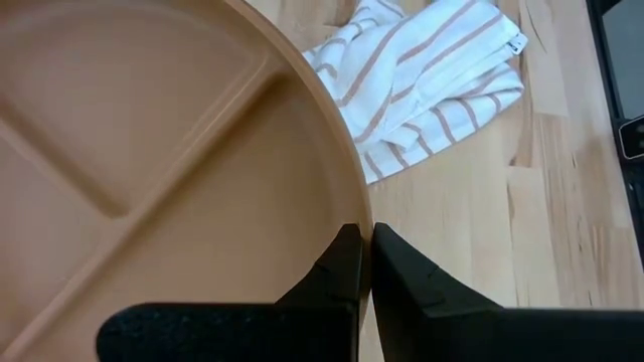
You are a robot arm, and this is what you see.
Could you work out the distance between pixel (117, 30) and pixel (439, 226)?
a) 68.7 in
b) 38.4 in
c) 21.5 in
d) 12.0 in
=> d
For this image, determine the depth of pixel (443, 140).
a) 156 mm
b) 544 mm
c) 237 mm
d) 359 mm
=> d
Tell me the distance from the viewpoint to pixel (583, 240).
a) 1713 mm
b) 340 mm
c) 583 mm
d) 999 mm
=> b
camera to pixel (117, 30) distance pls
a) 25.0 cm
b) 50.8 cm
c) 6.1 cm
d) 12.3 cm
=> d
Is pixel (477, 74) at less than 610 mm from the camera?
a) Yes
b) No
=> a
